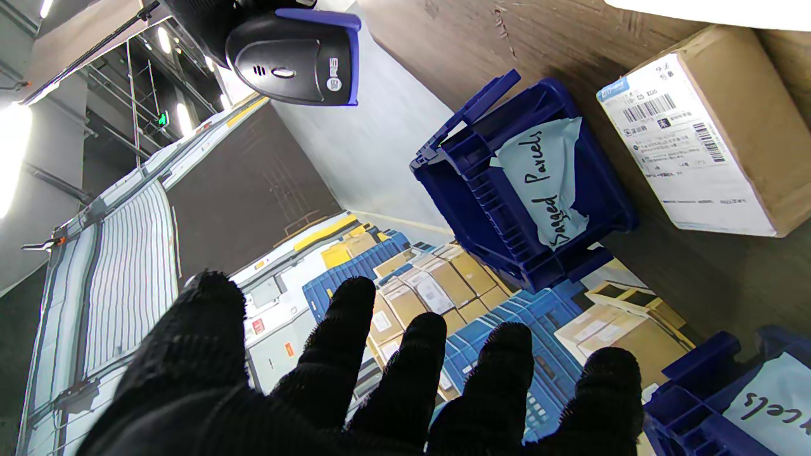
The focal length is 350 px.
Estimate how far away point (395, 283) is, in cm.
62.1
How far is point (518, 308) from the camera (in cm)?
54.8
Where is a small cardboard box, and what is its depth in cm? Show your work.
Position in the image: (702, 111)
Edges: (666, 50), (779, 237)
Span in pixels = √((779 - 666)² + (237 - 50)²) = 218 px
Actual span ≈ 13.0 cm
Distance from the camera = focal length · actual span / span in pixels = 350 · 13.0 / 218 = 20.9 cm
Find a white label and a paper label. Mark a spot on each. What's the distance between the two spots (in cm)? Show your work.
White label: pixel (654, 108), depth ≈ 22.7 cm
Paper label: pixel (598, 323), depth ≈ 51.4 cm
Difference across the image ≈ 25.6 cm
Depth difference = 51.4 - 22.7 = 28.7 cm
Straight-line distance = √(difference across the image² + depth difference²) = √(25.6² + 28.7²) = 38.5 cm
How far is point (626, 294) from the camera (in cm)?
52.7
